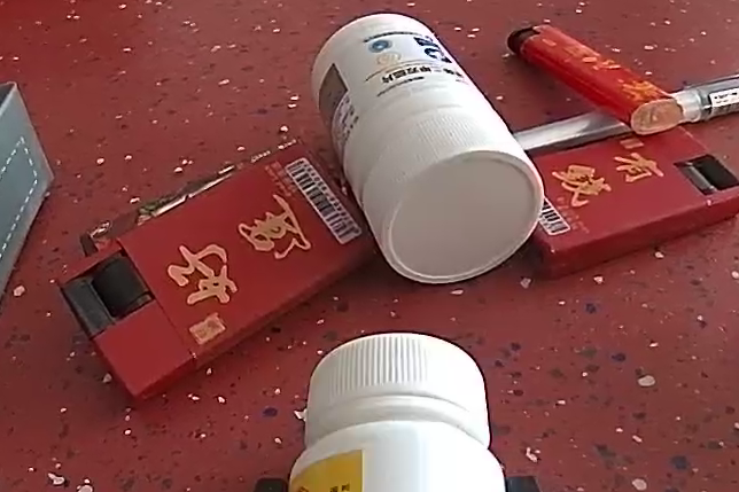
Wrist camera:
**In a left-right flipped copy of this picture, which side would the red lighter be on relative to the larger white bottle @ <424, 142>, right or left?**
left

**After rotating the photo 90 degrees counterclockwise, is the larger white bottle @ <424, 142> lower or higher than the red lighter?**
lower

